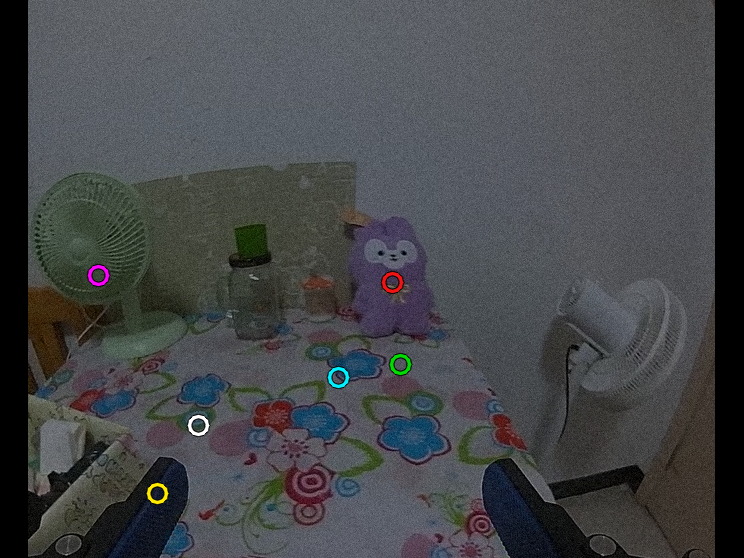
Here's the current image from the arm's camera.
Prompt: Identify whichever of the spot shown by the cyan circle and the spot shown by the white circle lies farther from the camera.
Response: spot shown by the cyan circle

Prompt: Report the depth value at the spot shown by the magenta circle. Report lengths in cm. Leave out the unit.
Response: 48.5

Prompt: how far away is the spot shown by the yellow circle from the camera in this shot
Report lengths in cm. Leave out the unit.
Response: 8.0

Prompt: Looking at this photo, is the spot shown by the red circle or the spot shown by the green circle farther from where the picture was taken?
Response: spot shown by the red circle

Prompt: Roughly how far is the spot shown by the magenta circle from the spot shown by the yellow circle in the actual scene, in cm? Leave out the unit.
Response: 53.9

